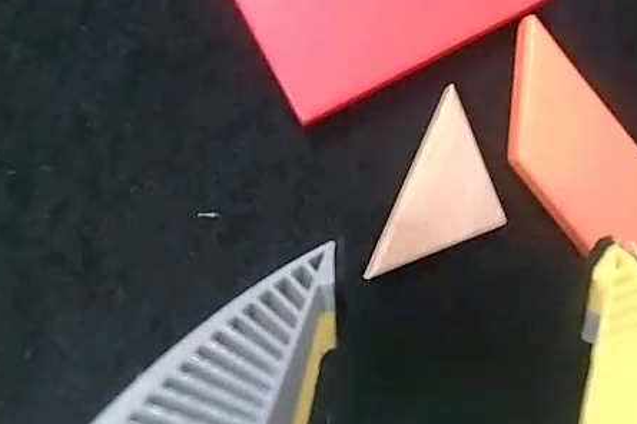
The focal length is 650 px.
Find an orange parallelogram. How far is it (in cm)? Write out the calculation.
Pixel: (580, 142)
Opposite edges: (527, 185), (613, 116)
Span in pixels = √((613 − 527)² + (185 − 116)²) = 110 px
True span ≈ 2.8 cm
Depth = focal length × true span / span in pixels = 650 × 2.8 / 110 = 16.5 cm
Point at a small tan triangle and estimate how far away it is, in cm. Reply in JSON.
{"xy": [440, 195], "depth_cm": 15.4}
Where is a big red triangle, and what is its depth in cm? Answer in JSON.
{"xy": [351, 2], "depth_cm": 15.5}
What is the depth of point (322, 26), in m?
0.154
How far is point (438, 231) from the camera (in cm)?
15.3
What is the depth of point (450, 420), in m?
0.149
